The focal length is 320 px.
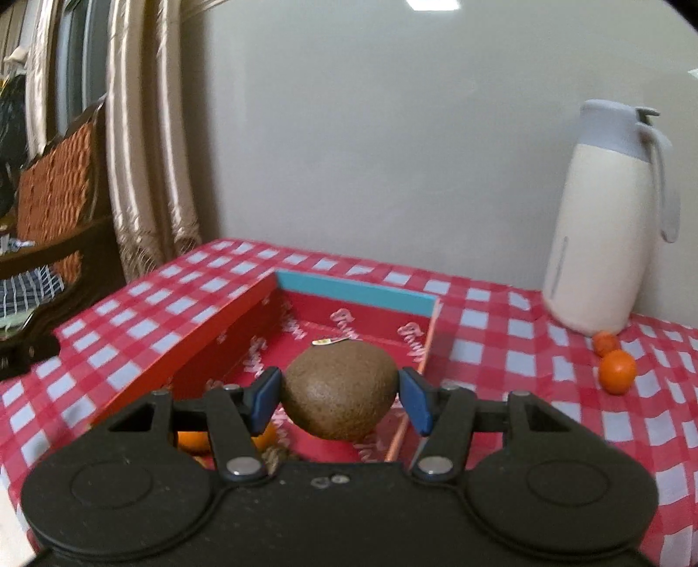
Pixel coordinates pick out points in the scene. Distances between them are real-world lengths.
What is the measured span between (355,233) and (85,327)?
1.471 feet

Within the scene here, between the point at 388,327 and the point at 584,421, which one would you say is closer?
the point at 584,421

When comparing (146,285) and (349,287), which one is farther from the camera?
(146,285)

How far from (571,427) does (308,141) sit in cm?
54.8

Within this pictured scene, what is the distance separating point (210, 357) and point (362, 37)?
19.36 inches

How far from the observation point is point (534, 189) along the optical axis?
381 millimetres

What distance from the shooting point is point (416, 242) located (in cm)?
50.2

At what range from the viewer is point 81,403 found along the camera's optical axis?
0.23 meters

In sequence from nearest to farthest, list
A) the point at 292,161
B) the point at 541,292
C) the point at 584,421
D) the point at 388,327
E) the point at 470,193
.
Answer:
the point at 584,421, the point at 388,327, the point at 541,292, the point at 470,193, the point at 292,161

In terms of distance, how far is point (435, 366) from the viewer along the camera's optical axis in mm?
284

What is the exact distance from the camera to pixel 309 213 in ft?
1.88

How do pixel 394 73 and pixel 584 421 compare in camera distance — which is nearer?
pixel 584 421

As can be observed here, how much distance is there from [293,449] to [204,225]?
634mm

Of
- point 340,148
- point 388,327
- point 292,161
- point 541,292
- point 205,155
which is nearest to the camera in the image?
point 388,327

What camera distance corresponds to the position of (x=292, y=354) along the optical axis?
30.0 centimetres

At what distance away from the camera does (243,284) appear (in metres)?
0.43

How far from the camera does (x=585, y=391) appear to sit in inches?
8.99

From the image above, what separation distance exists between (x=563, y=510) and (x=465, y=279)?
0.42 meters

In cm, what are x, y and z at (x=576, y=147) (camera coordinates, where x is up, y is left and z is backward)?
(16.7, -26.6, -26.4)

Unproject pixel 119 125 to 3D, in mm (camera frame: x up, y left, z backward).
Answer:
(353, 456, -491)

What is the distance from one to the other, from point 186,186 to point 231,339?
0.48m

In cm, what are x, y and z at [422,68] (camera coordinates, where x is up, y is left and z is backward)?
(33.0, -12.0, -37.5)

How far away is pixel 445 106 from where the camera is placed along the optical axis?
1.275 feet
